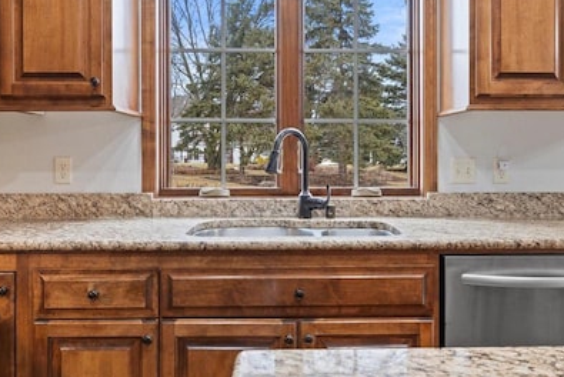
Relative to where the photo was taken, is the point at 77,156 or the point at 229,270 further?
the point at 77,156

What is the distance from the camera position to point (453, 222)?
2319 millimetres

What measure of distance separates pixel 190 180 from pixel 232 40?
68 centimetres

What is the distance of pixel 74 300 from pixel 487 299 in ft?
4.40

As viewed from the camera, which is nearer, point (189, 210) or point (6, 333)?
point (6, 333)

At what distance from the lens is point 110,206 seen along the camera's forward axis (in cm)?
251

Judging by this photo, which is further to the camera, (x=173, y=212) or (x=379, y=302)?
(x=173, y=212)

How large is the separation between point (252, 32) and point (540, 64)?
4.10 ft

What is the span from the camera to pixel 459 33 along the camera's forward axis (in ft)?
7.39

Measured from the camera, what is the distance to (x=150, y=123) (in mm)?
2533

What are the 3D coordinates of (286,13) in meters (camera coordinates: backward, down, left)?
(-2.56, -0.80, -0.02)

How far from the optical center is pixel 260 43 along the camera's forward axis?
2613 millimetres

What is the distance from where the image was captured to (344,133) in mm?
2636

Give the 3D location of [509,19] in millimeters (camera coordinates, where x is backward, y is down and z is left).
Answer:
(-2085, -634, -851)

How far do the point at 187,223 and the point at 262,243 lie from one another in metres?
0.57

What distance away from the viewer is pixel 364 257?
188cm

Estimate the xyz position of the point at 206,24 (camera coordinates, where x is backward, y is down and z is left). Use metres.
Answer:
(-2.61, -0.76, 0.35)

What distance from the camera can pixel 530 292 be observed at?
1.85m

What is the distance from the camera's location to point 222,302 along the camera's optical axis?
1871mm

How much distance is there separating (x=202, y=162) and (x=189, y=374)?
1062mm

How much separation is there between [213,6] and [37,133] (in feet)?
3.16
